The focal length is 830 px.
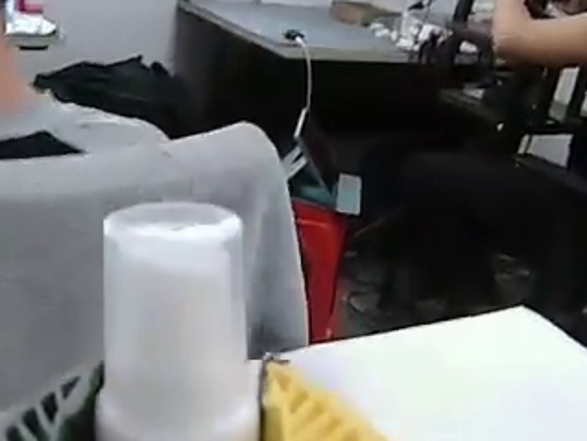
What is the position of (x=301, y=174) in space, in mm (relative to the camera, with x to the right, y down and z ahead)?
(18, -102, 1862)

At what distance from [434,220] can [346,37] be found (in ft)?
1.945

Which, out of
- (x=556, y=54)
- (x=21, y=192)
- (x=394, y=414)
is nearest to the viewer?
(x=21, y=192)

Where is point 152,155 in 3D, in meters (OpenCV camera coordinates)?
(-0.087, -0.040, 0.506)

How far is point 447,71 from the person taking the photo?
219.9 centimetres

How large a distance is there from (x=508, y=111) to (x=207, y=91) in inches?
40.03

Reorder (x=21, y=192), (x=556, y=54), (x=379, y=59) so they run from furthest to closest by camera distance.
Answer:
1. (x=379, y=59)
2. (x=556, y=54)
3. (x=21, y=192)

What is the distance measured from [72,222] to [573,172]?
1.426 m

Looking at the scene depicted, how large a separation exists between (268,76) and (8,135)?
1.968m

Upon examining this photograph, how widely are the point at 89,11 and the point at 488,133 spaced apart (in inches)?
44.94

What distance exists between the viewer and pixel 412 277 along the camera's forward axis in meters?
2.050

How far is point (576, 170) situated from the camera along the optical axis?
180.2cm

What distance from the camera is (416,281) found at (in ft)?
6.698

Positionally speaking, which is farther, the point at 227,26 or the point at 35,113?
the point at 227,26

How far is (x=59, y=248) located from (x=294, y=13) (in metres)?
2.111

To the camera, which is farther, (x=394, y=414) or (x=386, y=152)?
(x=386, y=152)

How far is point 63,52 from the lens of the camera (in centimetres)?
233.2

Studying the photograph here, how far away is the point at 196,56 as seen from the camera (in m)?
2.564

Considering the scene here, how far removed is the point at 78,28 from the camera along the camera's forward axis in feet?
7.616

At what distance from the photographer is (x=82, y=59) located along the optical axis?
2.362 m

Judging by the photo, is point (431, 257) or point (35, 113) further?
point (431, 257)

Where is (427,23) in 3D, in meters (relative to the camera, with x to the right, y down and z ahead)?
(0.354, -0.529, 2.291)

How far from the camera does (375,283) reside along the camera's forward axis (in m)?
2.197
